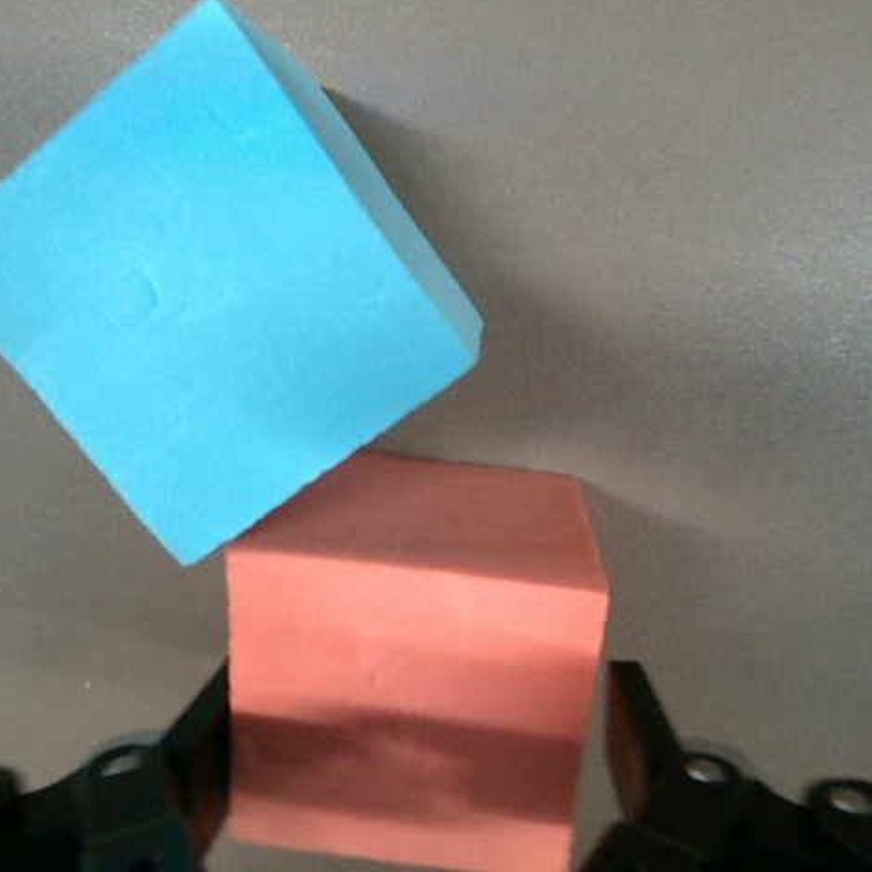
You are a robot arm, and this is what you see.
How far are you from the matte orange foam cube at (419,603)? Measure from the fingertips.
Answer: About 6.0 cm straight-line.
